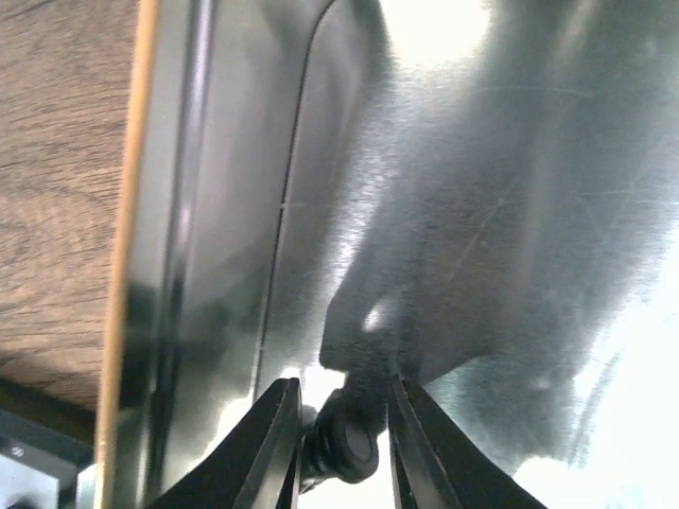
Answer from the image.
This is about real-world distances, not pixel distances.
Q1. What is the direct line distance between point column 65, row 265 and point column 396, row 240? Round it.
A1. 11 cm

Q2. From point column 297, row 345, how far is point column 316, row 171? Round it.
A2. 5 cm

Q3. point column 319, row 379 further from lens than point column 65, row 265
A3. No

